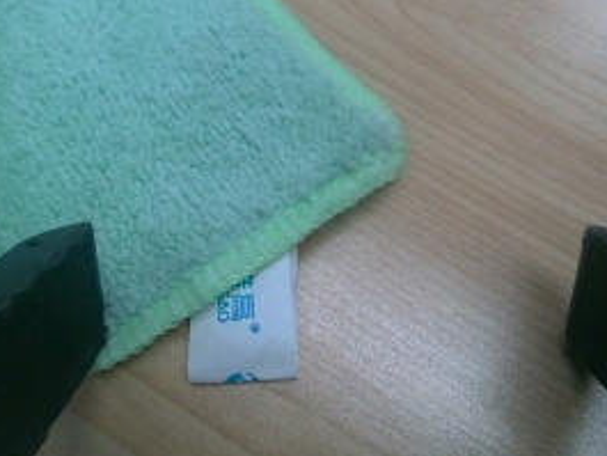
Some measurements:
the spot at pixel (x=17, y=397) z-depth: 6.2 centimetres
the spot at pixel (x=532, y=376) z distance from camera: 9.4 centimetres
sensor-to-spot at pixel (x=14, y=360) distance: 6.2 centimetres
the spot at pixel (x=154, y=211) distance to camera: 9.1 centimetres
line length the spot at pixel (x=14, y=360) to the spot at pixel (x=175, y=118): 5.3 centimetres
